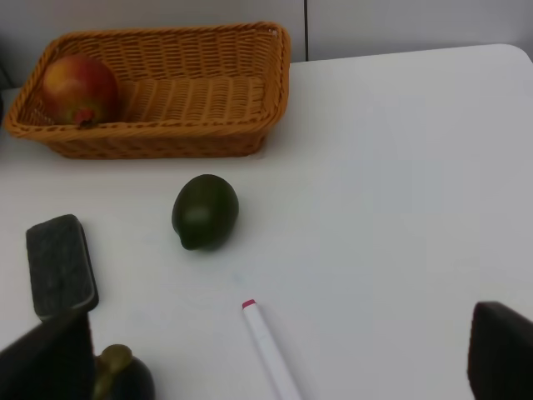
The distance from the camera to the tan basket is 64.9 centimetres.
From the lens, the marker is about 38.2 centimetres away.
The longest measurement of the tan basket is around 29.5 centimetres.
